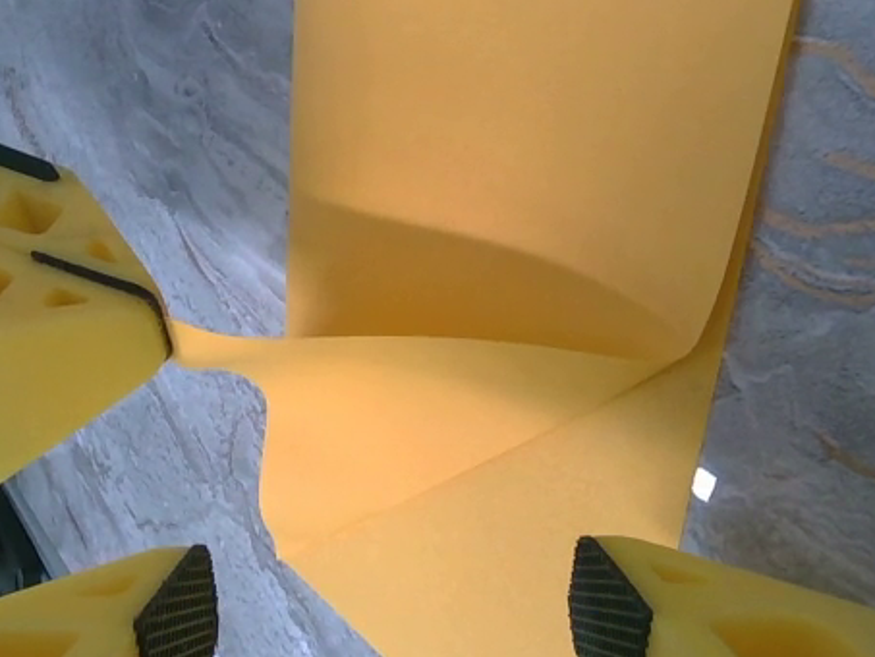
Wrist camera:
**How should I move — left/right, up/down — so the gripper aims at the paper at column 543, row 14?**
Translate 22 mm to the right and 62 mm up.

